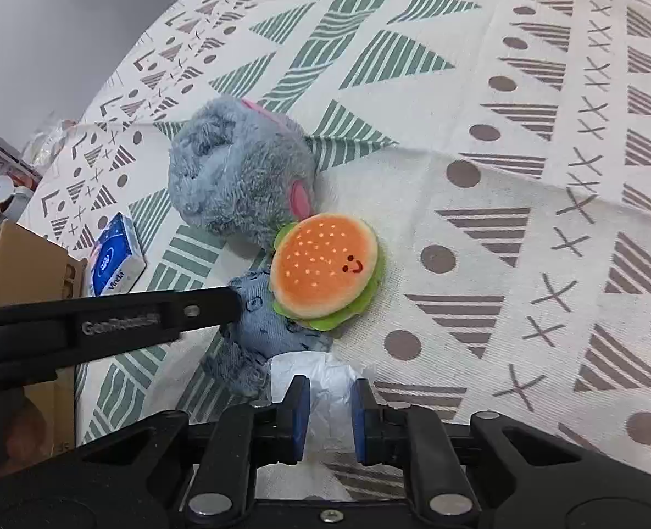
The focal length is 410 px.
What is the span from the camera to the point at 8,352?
82 millimetres

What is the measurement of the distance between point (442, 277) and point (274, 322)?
0.278ft

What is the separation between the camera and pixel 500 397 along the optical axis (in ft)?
0.513

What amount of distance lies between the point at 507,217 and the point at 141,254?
25.6cm

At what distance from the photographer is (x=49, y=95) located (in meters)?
1.109

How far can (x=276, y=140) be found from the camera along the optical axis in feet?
0.663

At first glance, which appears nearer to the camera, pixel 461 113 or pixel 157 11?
pixel 461 113

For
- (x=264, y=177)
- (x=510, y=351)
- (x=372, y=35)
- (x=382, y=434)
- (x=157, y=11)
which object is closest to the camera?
(x=382, y=434)

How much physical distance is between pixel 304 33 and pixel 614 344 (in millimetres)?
353

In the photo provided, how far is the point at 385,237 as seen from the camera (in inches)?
8.34

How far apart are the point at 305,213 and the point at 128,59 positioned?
1.693ft

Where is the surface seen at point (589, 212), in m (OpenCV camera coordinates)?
(0.126, -0.026, 0.166)

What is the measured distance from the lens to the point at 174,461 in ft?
0.242

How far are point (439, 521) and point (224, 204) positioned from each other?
179 millimetres

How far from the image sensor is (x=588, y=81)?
0.206 meters

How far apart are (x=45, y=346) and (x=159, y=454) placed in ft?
0.168

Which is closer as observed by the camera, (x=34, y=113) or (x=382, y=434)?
(x=382, y=434)

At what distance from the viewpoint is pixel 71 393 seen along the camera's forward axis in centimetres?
27.3

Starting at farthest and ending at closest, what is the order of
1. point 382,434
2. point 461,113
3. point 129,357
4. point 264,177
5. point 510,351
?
1. point 129,357
2. point 461,113
3. point 264,177
4. point 510,351
5. point 382,434

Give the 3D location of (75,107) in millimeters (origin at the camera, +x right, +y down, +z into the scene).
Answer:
(-903, -581, 1209)

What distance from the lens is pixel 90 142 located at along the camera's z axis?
443mm

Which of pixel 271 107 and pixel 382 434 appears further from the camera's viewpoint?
pixel 271 107

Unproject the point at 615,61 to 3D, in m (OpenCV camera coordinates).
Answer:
(0.197, -0.143, 0.204)
